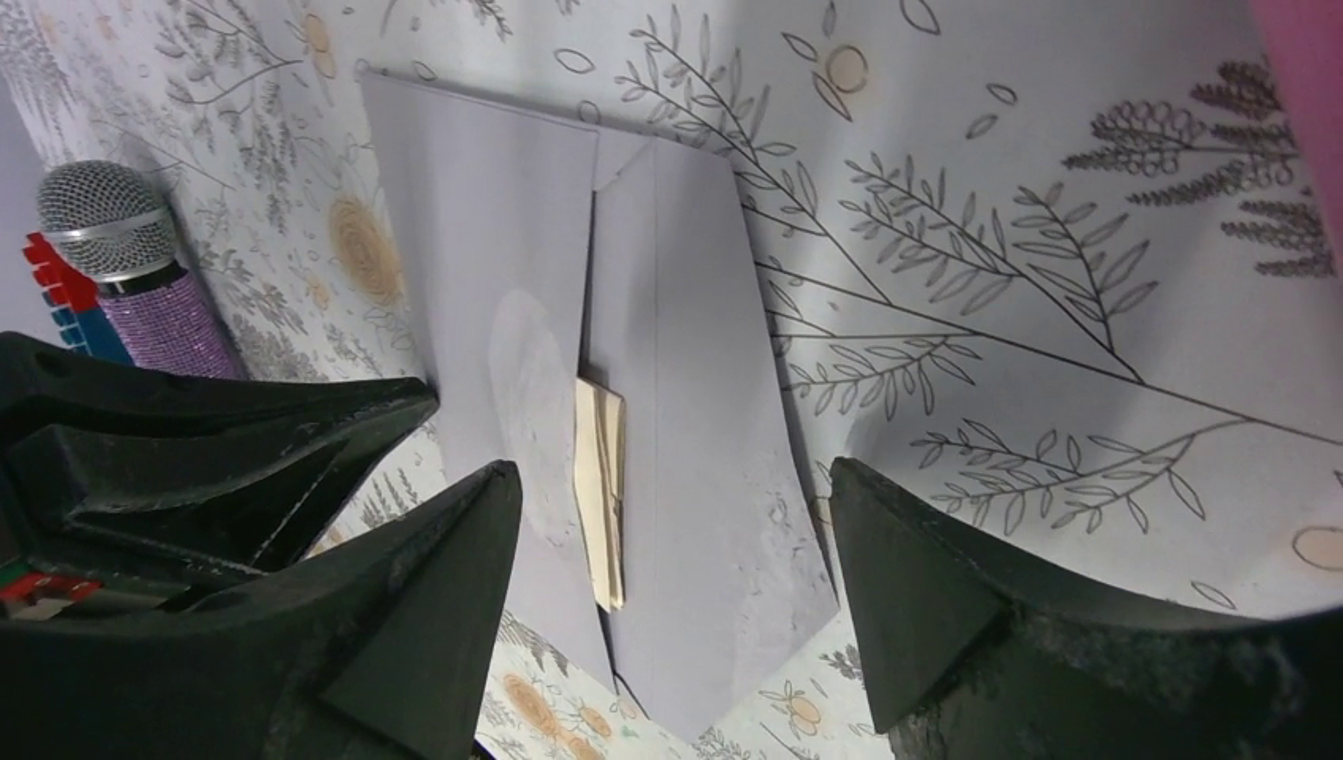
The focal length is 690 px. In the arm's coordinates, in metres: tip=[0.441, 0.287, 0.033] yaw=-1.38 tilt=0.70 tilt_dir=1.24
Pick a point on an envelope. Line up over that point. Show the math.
Envelope: at (570, 228)
Spot straight below the gripper: (741, 415)
Error right in the picture ≈ -0.052 m
Error up in the picture ≈ 0.038 m
Picture right, in the arm's axes = (cos(yaw), sin(yaw)) = (cos(-1.38), sin(-1.38)) = (0.190, -0.982)
Picture up, in the arm's axes = (-sin(yaw), cos(yaw)) = (0.982, 0.190)
Move = error right × picture right + error up × picture up = -0.052 × (0.190, -0.982) + 0.038 × (0.982, 0.190) = (0.027, 0.058) m
Target = tip + move = (0.441, 0.287) + (0.027, 0.058) = (0.468, 0.345) m
Distance to move = √(0.027² + 0.058²) = 0.064 m
Lined up already (within 0.02 m)? 0.064 ≥ 0.02, so no
